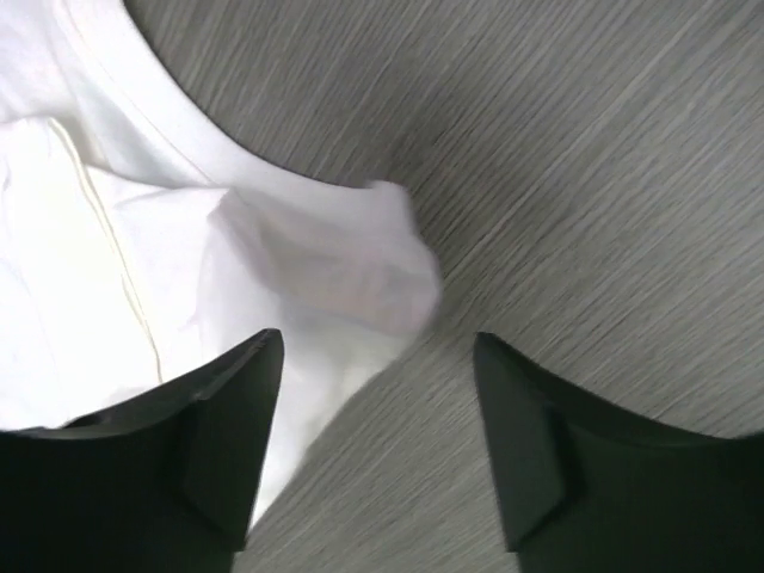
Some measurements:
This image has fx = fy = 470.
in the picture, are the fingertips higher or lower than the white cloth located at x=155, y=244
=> Lower.
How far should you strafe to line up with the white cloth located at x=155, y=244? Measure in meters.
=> Left by 0.106 meters.
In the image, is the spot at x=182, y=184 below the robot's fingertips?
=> No.
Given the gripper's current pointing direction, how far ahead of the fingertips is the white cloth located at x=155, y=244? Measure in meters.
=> 0.074 meters.
